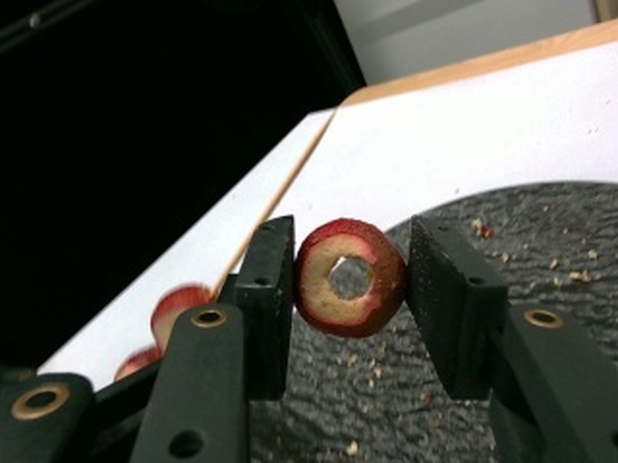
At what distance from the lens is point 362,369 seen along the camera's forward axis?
194mm

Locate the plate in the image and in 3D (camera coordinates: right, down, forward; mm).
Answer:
[588,290], at (109, 23, 160)

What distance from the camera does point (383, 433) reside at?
6.51 inches

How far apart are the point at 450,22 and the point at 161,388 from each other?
1.66 meters

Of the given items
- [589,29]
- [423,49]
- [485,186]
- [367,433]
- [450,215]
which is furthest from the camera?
[423,49]

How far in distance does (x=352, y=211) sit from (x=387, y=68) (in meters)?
1.56

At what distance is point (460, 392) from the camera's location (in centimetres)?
7.8

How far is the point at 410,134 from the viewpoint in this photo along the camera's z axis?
38.7cm

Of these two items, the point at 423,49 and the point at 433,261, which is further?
the point at 423,49

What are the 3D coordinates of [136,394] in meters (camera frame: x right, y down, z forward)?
(-0.027, 0.026, 0.067)

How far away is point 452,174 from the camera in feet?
0.97

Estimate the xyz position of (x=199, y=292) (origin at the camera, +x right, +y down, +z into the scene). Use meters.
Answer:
(-0.044, 0.025, 0.172)

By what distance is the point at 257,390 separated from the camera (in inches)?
3.08

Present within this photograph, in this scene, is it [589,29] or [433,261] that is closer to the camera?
[433,261]

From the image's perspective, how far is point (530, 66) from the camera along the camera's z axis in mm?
354

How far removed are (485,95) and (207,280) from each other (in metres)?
0.30

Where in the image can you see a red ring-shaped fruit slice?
(350, 276)

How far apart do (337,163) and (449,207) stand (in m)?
0.21

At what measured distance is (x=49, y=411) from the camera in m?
0.06
